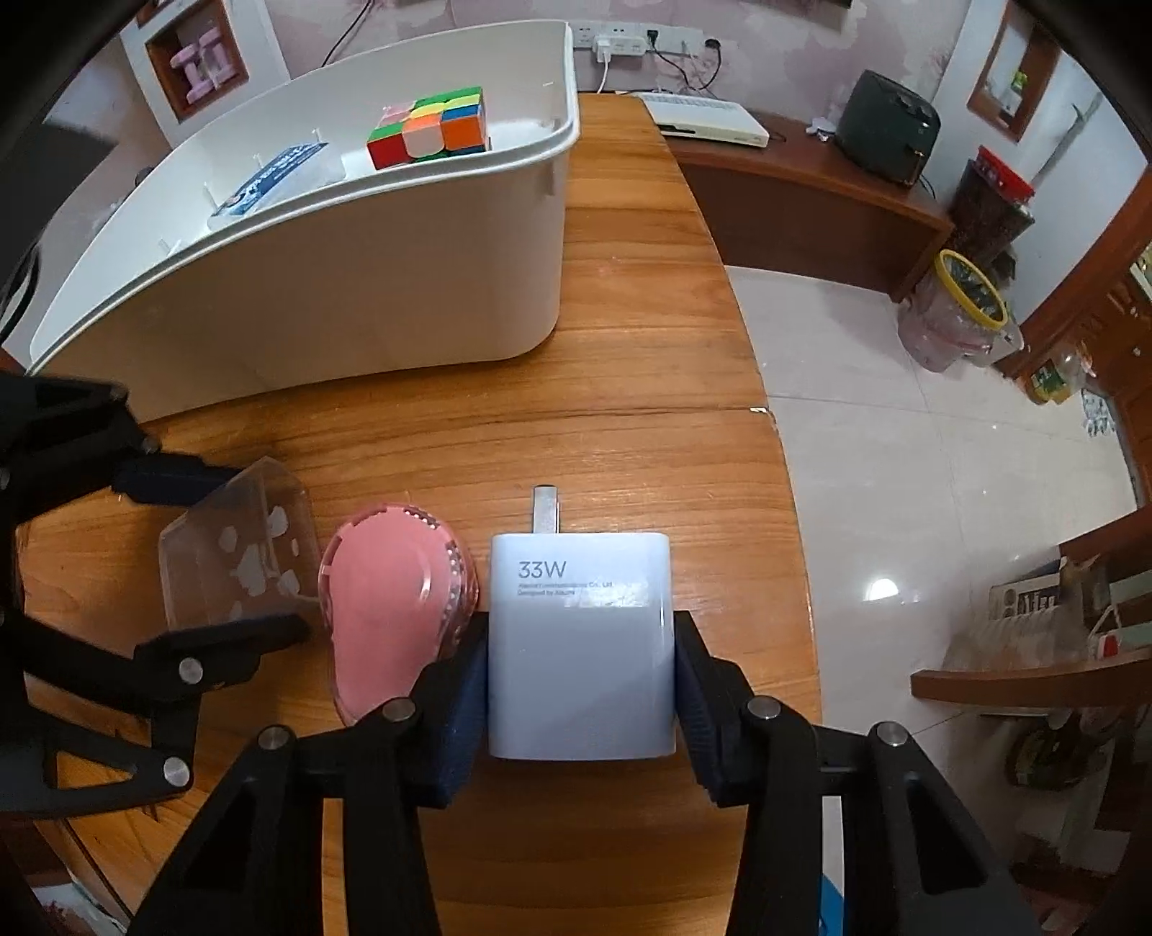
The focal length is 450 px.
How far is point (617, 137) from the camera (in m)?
0.21
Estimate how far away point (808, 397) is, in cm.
88.4
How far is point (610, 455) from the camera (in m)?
0.14
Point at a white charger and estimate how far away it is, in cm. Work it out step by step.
Pixel: (582, 645)
Edges: (489, 624), (672, 622)
Apparent span = sqrt((672 - 489)^2 + (624 - 622)^2) = 183 px
Real span ≈ 3.9 cm
Depth = focal length * real span / apparent span = 450 * 3.9 / 183 = 9.6 cm
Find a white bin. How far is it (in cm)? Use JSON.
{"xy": [422, 264], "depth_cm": 9.5}
